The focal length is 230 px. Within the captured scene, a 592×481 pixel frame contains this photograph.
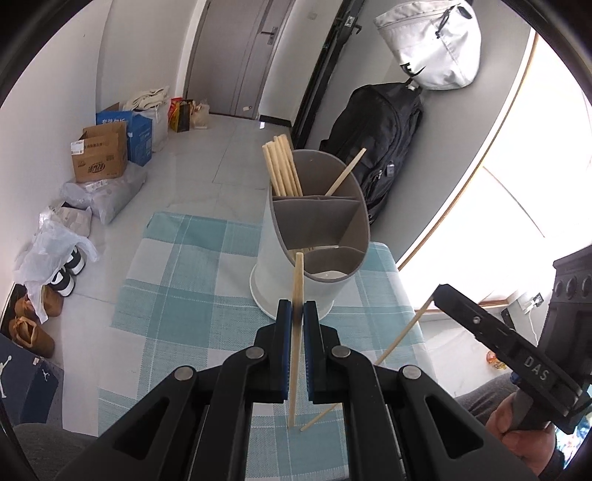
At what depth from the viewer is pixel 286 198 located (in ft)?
0.675

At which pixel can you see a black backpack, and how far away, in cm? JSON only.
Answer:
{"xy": [381, 122], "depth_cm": 40.9}

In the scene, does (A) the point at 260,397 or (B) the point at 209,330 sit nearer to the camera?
(A) the point at 260,397

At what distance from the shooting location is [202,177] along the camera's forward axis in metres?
1.163

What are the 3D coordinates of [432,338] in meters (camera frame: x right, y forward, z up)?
(0.709, 0.963, -0.446)

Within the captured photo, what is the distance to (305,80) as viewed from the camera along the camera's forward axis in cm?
186.3

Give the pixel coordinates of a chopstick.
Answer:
(296, 333)

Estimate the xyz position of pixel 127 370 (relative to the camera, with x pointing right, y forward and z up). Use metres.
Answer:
(-0.176, 0.166, -0.124)

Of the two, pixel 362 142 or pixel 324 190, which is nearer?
pixel 324 190

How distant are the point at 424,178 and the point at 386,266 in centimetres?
23.3

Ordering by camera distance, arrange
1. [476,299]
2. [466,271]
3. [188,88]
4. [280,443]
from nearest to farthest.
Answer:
[280,443] → [466,271] → [476,299] → [188,88]

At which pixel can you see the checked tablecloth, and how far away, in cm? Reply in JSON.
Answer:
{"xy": [178, 281], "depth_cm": 26.5}

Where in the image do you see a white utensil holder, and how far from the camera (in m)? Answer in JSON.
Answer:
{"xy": [315, 237], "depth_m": 0.257}

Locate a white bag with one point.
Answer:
[433,41]

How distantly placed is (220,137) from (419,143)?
160.4 centimetres

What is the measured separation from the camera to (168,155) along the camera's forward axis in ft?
3.993

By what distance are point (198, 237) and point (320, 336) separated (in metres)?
0.290

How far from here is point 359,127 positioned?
46.2 centimetres

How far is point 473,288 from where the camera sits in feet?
2.395

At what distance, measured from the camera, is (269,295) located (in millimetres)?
251

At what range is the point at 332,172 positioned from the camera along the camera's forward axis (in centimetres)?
24.1

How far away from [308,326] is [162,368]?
0.635ft
